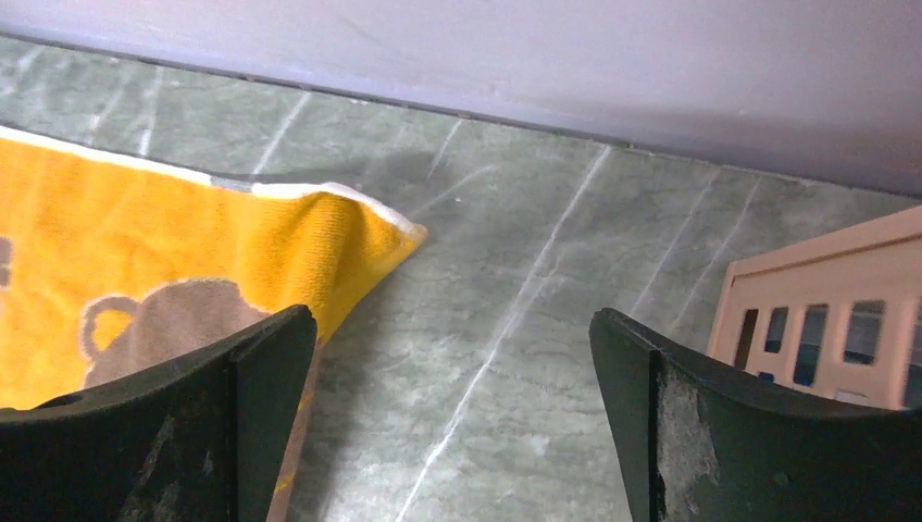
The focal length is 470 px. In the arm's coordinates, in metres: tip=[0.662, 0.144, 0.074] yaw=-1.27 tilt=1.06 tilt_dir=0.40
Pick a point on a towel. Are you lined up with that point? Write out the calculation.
Towel: pixel (158, 252)
Spot straight below the gripper: (480, 325)
Error right in the image ≈ -0.164 m
Error up in the image ≈ 0.037 m
Image right, in the arm's axes = (cos(yaw), sin(yaw)) = (cos(-1.27), sin(-1.27)) = (0.296, -0.955)
Image up, in the arm's axes = (-sin(yaw), cos(yaw)) = (0.955, 0.296)
Move = error right × image right + error up × image up = -0.164 × (0.296, -0.955) + 0.037 × (0.955, 0.296) = (-0.013, 0.168) m
New position = tip + move = (0.662, 0.144) + (-0.013, 0.168) = (0.649, 0.312) m
Length of the move = √((-0.013)² + 0.168²) = 0.169 m
Lined up (within 0.02 m)? 0.169 ≥ 0.02, so no
